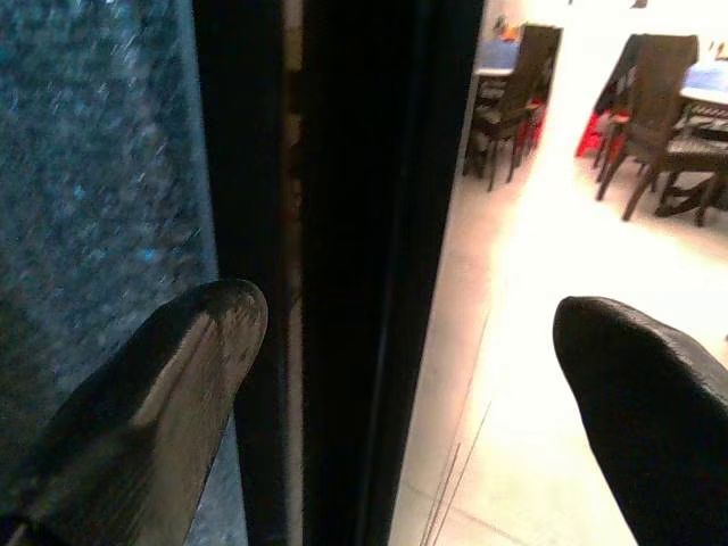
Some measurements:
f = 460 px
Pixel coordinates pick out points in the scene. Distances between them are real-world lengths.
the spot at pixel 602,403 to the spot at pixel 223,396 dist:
6.8cm
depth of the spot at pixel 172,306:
7.6cm
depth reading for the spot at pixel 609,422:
8.1cm
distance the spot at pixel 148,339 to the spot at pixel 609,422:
7.8cm
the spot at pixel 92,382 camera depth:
6.1cm
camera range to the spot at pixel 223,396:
8.1cm
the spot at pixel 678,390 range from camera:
6.6cm
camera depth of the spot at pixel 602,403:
8.3cm
